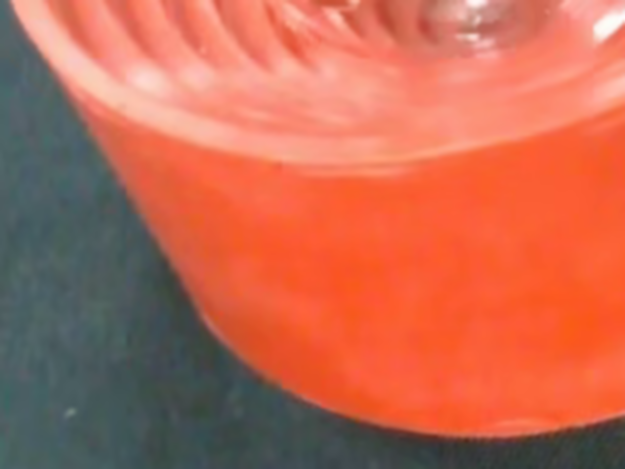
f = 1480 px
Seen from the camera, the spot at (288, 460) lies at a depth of 16.9 cm.
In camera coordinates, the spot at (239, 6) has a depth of 16.6 cm.
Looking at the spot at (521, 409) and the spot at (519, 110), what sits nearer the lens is the spot at (519, 110).
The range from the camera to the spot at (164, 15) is 15.8 cm.
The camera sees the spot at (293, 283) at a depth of 14.6 cm.
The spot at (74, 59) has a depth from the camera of 14.3 cm.
